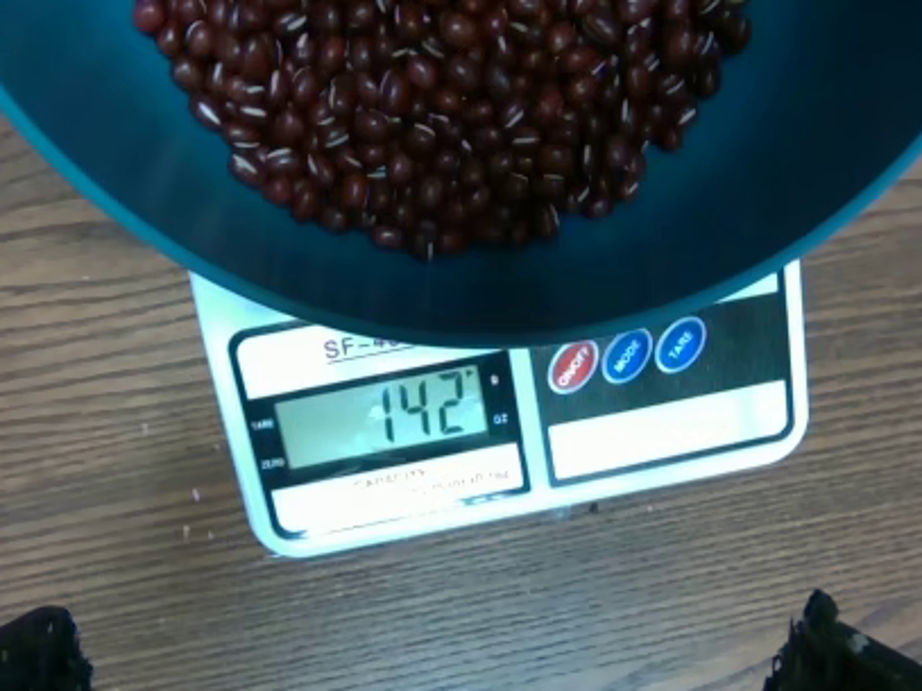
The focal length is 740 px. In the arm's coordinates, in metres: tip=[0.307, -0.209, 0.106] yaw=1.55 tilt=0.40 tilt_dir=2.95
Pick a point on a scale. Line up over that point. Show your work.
Scale: pixel (402, 442)
Going straight down, the gripper lands at: (414, 495)
Offset right in the picture ≈ -0.004 m
Offset up in the picture ≈ 0.014 m
Picture right, in the arm's axes = (cos(yaw), sin(yaw)) = (cos(1.55), sin(1.55)) = (0.021, 1.000)
Picture up, in the arm's axes = (-sin(yaw), cos(yaw)) = (-1.000, 0.021)
Move = offset right × picture right + offset up × picture up = -0.004 × (0.021, 1.000) + 0.014 × (-1.000, 0.021) = (-0.014, -0.004) m
New position = tip + move = (0.307, -0.209) + (-0.014, -0.004) = (0.293, -0.213) m
Distance to move = √((-0.014)² + (-0.004)²) = 0.015 m
Lined up already (within 0.02 m)? 0.015 < 0.02, so yes
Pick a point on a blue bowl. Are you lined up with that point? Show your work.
Blue bowl: pixel (859, 69)
Going straight down, the gripper lands at: (414, 495)
Offset right in the picture ≈ 0.072 m
Offset up in the picture ≈ 0.088 m
Picture right, in the arm's axes = (cos(yaw), sin(yaw)) = (cos(1.55), sin(1.55)) = (0.021, 1.000)
Picture up, in the arm's axes = (-sin(yaw), cos(yaw)) = (-1.000, 0.021)
Move = offset right × picture right + offset up × picture up = 0.072 × (0.021, 1.000) + 0.088 × (-1.000, 0.021) = (-0.086, 0.074) m
New position = tip + move = (0.307, -0.209) + (-0.086, 0.074) = (0.221, -0.135) m
Distance to move = √((-0.086)² + 0.074²) = 0.113 m
Lined up (within 0.02 m)? 0.113 ≥ 0.02, so no
